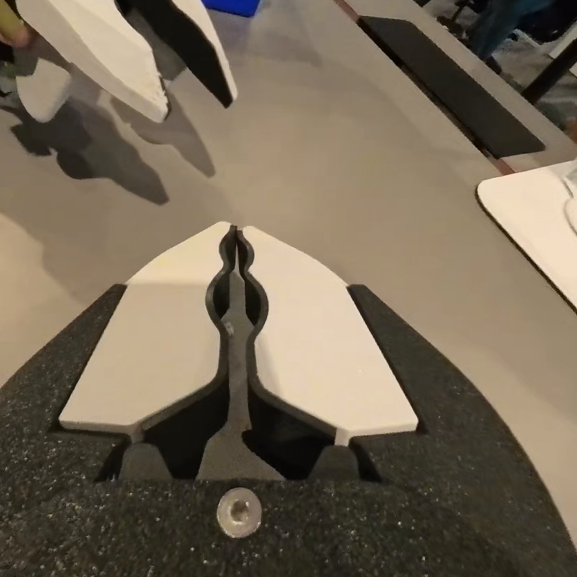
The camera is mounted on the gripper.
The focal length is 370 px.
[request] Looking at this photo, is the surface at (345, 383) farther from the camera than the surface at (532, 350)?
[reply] No.
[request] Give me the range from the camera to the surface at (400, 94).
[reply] 15.1 inches.
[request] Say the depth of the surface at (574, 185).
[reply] 15.4 inches.
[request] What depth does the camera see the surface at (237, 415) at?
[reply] 6.6 inches.
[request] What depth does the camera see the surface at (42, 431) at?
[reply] 2.3 inches.
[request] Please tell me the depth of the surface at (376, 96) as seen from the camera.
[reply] 14.3 inches.
